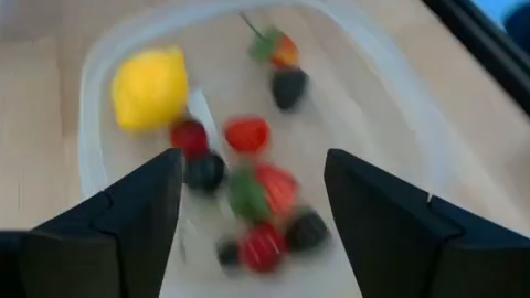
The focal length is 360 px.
- How much do the fingers need to go left or right to get in line with the yellow lemon? Use a full sentence.
- The left/right displacement of the yellow lemon relative to the tool tip is 5.1 cm to the left.
- What about the red cherry located at (246, 131), within 20 cm of the jaw tips? Reply YES or NO.
- YES.
- How far does the arm still need to advance before the fingertips are even with the yellow lemon? Use a full sentence.
- The fingertips would come level with the yellow lemon after a forward move of 9.2 cm.
